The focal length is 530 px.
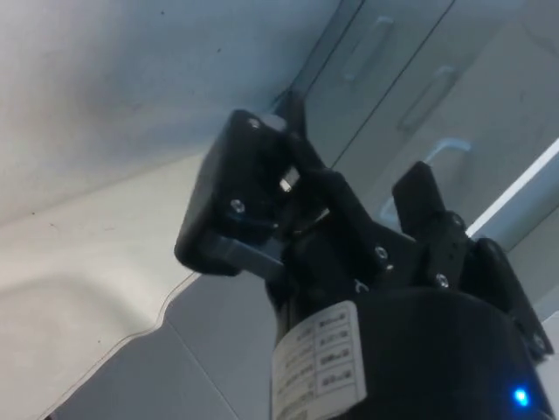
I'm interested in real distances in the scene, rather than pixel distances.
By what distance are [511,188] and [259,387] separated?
1.142m

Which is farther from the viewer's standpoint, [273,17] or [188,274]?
[188,274]

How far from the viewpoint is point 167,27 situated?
0.408 meters

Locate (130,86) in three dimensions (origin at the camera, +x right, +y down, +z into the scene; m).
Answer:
(-0.121, -0.106, 0.427)

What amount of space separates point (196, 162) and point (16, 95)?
22.9cm

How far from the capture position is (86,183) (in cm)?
48.0

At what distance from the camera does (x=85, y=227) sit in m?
0.529

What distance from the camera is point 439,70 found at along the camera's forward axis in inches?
19.50

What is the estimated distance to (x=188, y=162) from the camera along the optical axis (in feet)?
1.846

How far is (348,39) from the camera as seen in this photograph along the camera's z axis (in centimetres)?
54.1

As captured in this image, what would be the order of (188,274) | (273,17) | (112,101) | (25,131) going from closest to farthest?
(25,131)
(112,101)
(273,17)
(188,274)

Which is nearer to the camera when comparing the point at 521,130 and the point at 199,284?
the point at 521,130

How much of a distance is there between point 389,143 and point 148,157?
0.240 meters

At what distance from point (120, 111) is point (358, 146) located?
0.247 metres

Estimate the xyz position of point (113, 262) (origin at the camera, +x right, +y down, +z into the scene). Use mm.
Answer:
(-194, 49, 616)

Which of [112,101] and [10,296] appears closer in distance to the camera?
[112,101]

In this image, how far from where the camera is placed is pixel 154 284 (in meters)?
0.733

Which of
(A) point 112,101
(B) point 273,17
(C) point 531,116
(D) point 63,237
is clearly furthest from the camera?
(D) point 63,237

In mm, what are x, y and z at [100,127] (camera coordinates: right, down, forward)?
(-149, -76, 440)

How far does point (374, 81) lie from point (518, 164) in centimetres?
26.0

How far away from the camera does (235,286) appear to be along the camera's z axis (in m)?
1.375

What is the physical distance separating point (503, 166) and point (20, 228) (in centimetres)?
39.1

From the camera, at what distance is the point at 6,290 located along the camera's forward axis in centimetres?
52.1
